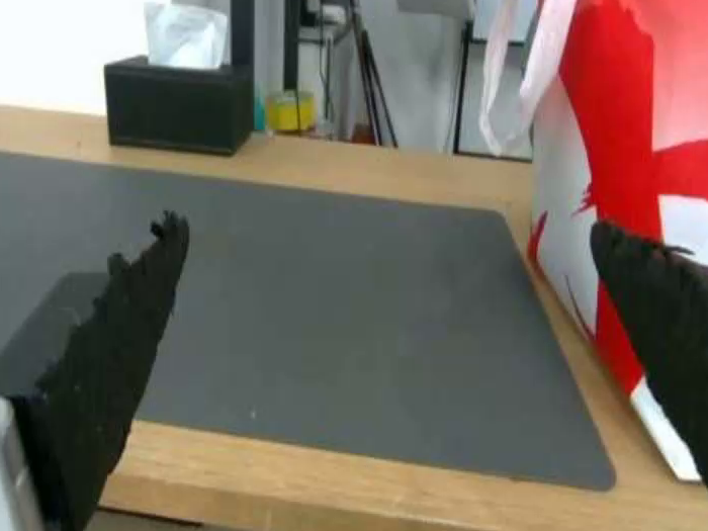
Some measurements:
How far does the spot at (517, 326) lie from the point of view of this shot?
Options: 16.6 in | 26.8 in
16.6 in

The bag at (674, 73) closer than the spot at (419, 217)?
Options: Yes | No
Yes

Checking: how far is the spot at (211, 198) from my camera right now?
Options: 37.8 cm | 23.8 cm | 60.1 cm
60.1 cm

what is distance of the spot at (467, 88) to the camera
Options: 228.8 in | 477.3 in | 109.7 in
109.7 in

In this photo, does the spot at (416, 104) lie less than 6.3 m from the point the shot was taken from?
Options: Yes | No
Yes

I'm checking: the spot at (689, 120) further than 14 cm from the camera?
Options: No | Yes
Yes

